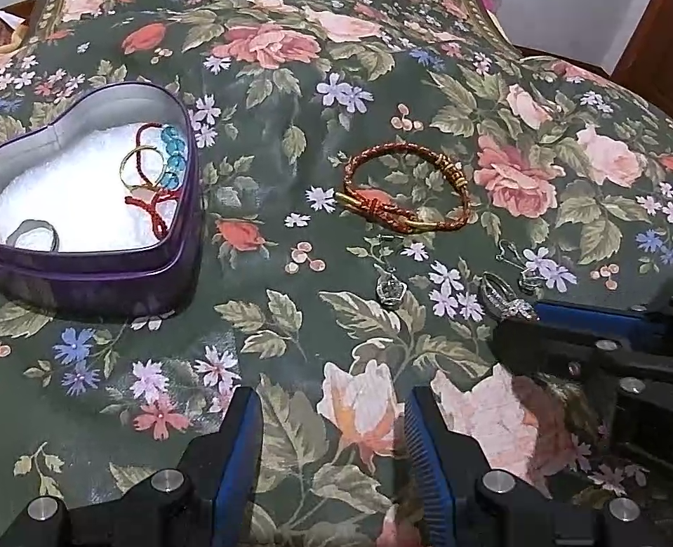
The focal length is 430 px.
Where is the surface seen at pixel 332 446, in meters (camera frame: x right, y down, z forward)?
(-0.001, 0.053, 0.126)

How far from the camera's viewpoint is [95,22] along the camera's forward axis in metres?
0.24

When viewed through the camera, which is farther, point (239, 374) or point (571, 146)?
point (571, 146)

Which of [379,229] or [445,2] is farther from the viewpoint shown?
[445,2]

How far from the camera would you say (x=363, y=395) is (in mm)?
138

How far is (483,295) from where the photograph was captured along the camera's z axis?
0.17 metres

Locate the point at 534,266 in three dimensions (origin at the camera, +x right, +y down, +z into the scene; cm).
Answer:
(9.6, -0.4, 19.4)

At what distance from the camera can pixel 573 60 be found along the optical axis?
1.81m

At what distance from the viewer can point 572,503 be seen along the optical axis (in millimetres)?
119

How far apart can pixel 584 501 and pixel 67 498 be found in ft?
0.55

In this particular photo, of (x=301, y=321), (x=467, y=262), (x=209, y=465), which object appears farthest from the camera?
(x=467, y=262)

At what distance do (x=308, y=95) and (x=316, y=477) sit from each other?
0.17m

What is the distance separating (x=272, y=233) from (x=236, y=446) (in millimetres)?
99

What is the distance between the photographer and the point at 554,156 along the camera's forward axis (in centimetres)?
22.8

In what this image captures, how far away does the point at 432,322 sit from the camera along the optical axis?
16.1 centimetres

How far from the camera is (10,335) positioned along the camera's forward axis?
4.78 inches

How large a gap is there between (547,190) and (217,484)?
0.22 m

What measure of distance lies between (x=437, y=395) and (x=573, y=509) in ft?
0.25

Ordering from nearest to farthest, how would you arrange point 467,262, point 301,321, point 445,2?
point 301,321 → point 467,262 → point 445,2

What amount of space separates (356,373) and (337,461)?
31 mm

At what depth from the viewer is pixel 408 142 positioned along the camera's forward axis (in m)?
0.21

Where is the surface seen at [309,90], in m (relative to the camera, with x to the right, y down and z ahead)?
(-0.014, -0.092, 0.204)

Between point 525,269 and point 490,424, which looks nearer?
point 490,424
